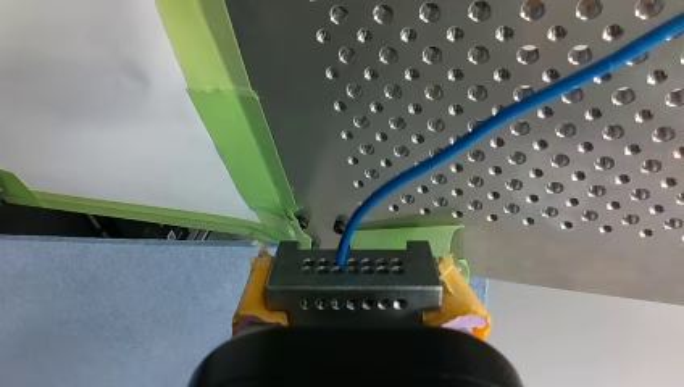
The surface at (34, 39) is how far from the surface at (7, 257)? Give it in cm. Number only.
25.7
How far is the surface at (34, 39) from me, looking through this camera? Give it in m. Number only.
0.296
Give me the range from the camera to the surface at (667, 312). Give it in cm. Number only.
36.2
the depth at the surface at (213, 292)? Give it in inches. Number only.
17.3
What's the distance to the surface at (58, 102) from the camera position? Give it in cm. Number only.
33.6
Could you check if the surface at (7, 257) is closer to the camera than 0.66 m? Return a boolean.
True
